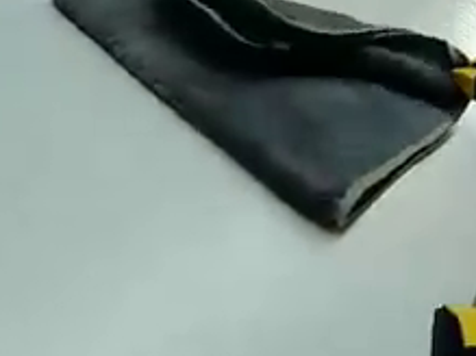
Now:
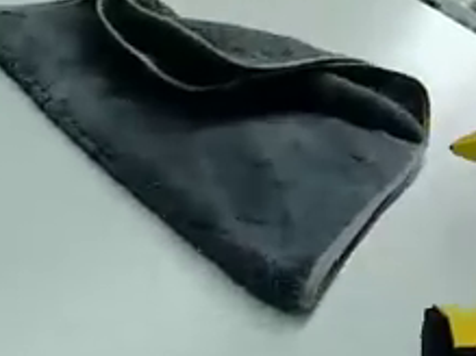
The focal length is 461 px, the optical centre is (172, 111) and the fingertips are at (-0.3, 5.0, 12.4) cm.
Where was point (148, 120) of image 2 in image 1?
[212, 78]
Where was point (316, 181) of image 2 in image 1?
[358, 129]
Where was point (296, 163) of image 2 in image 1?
[342, 114]
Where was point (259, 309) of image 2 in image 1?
[301, 223]
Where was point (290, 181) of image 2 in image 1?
[336, 127]
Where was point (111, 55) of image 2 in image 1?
[180, 24]
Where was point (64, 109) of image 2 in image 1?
[140, 64]
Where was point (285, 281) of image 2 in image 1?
[324, 199]
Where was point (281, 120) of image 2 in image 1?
[330, 82]
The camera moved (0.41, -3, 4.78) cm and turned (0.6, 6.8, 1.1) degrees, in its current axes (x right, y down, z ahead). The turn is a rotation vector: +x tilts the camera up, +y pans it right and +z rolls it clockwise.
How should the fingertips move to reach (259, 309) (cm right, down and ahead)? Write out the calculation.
In image 1: (301, 223)
Lens distortion: too large to triangulate
Depth ≈ 21.2 cm
Right of the camera ≈ 4.3 cm
Down from the camera ≈ 9.9 cm
From the fingertips = (right, down, depth) - fingertips = (4.3, 9.9, 21.2) - (-0.3, 5.0, 12.4) = (4.6, 4.9, 8.8) cm
Between the fingers? no
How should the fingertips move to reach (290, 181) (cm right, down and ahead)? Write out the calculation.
In image 1: (336, 127)
Lens distortion: small
Corrected for the turn = (336, 127) rotated by (-0.6, -6.8, -1.1) degrees = (277, 129)
Shift in y = 129 - 181 = -52 px
Pixels from centre = 129 - 111 = 18 px
Depth = (focal length × move down - pixels from centre × move ahead) / shift = (461 × (-3) - 18 × 4.78) / (-52) = (-1383 - 86.04) / (-52) = -1469.04 / (-52) = 28.3 cm
Right of the camera ≈ 7.4 cm
Down from the camera ≈ 4.4 cm
From the fingertips = (right, down, depth) - fingertips = (7.4, 4.4, 28.3) - (-0.3, 5.0, 12.4) = (7.7, -0.6, 15.9) cm
Between the fingers? no
